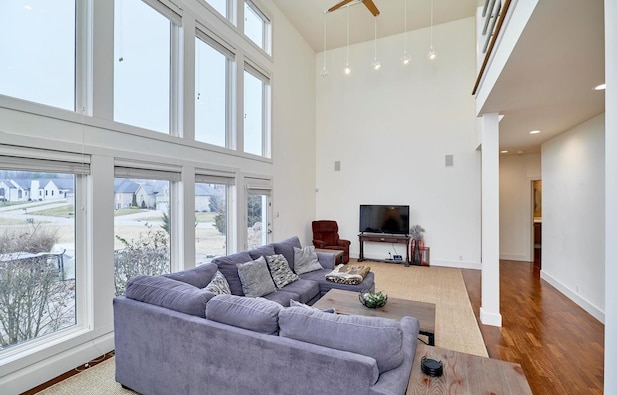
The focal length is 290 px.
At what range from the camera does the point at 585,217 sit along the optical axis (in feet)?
13.4

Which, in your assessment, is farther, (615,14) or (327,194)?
(327,194)

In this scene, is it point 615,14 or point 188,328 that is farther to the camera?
point 188,328

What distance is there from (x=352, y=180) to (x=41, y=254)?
6.24 meters

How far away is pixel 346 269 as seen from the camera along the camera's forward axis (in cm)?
415

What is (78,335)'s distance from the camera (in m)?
2.76

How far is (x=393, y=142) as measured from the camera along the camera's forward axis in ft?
23.7

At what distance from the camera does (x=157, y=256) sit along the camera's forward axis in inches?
150

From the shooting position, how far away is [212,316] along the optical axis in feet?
6.35

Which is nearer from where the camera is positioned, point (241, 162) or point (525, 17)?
point (525, 17)

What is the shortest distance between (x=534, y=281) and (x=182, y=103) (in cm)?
679

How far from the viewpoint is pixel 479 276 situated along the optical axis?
5800 millimetres

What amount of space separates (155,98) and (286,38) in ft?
13.1

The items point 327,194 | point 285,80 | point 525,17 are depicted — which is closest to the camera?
point 525,17

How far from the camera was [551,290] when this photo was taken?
4831mm

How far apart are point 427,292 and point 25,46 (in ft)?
19.1

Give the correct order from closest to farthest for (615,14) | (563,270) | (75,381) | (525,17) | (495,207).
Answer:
(615,14) → (525,17) → (75,381) → (495,207) → (563,270)

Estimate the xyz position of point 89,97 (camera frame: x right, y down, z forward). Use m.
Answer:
(-2.19, -1.00, 2.91)

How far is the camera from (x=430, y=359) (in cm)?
170

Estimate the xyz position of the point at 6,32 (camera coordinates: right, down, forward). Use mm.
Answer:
(-2529, -1383, 2444)

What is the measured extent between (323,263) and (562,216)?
4150 mm

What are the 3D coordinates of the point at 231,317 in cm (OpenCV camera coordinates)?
(-50, 77, 187)

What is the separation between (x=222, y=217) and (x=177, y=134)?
5.03 feet
